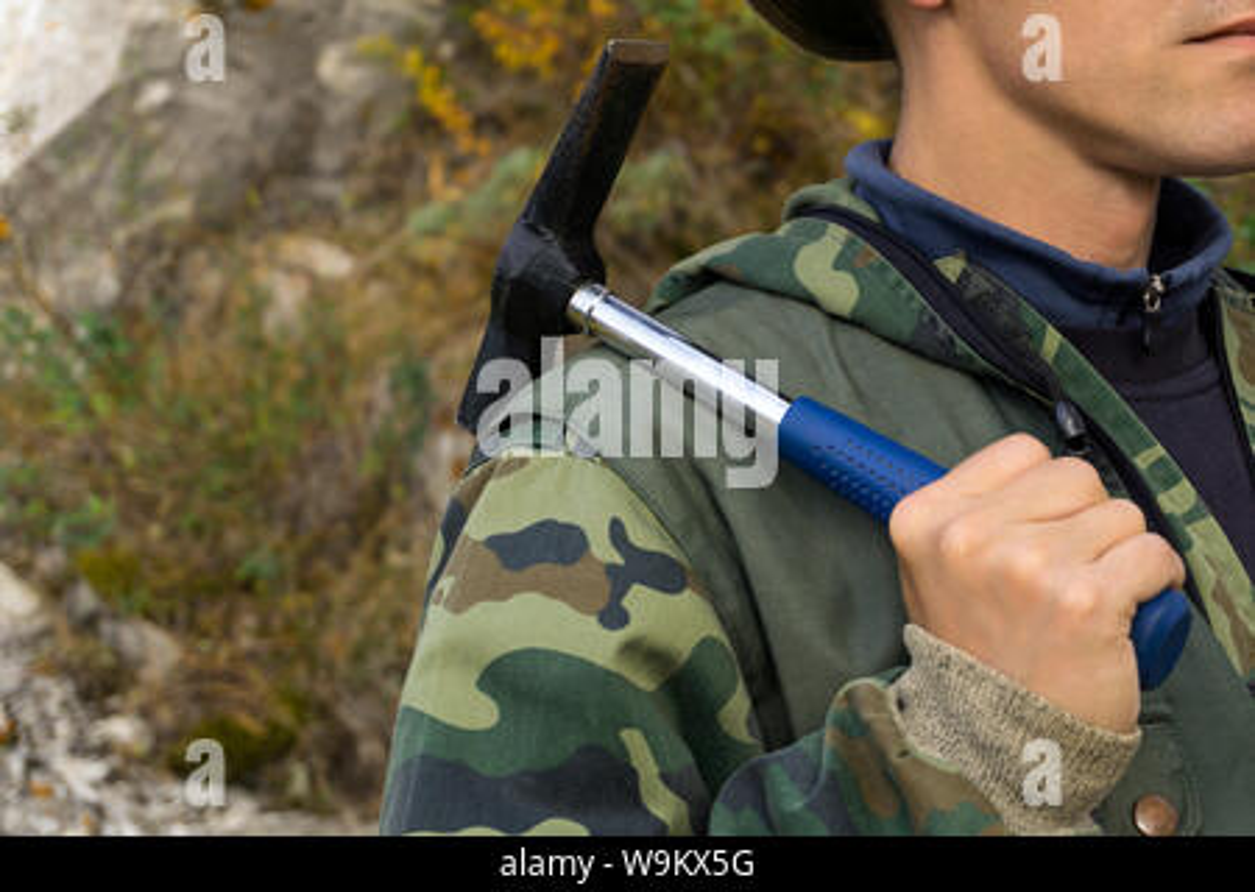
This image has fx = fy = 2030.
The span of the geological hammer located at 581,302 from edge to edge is 164 millimeters.
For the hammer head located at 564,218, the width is 27 millimeters.
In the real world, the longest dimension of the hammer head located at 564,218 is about 164 millimeters.
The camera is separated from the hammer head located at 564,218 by 791 millimeters.
